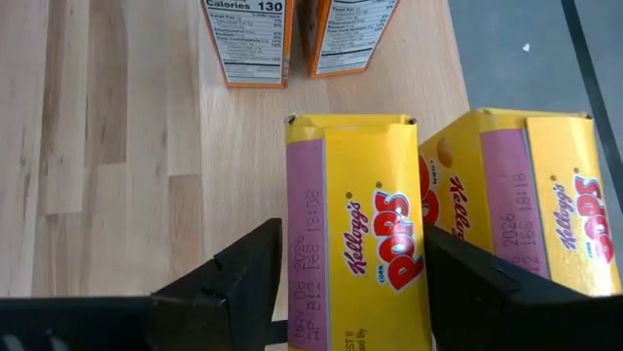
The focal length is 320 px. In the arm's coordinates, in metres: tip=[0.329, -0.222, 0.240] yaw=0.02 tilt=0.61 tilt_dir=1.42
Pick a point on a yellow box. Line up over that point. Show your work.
Yellow box: pixel (365, 234)
Spot straight below the gripper: (348, 229)
Gap right in the picture ≈ -0.001 m
Gap up in the picture ≈ -0.003 m
Picture right, in the arm's axes = (cos(yaw), sin(yaw)) = (cos(0.02), sin(0.02)) = (1.000, 0.020)
Picture up, in the arm's axes = (-sin(yaw), cos(yaw)) = (-0.020, 1.000)
Move = gap right × picture right + gap up × picture up = -0.001 × (1.000, 0.020) + (-0.003) × (-0.020, 1.000) = (-0.001, -0.003) m
New position = tip + move = (0.329, -0.222) + (-0.001, -0.003) = (0.328, -0.225) m
Length of the move = √((-0.001)² + (-0.003)²) = 0.003 m
Lined up already (within 0.02 m)? 0.003 < 0.02, so yes
